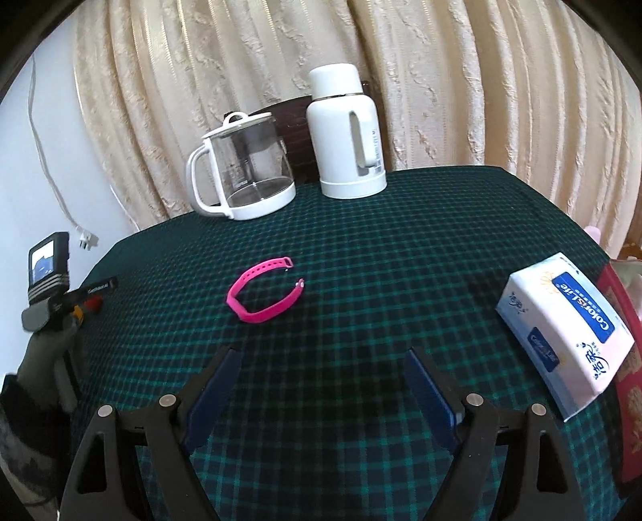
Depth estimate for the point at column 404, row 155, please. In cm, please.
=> 54.7 centimeters
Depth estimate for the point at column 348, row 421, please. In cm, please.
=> 15.3 centimeters
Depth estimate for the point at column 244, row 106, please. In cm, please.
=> 54.5 centimeters
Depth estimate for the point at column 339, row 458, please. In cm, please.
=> 13.4 centimeters
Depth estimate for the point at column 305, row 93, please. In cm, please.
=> 53.0 centimeters
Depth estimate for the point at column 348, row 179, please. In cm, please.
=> 39.6 centimeters
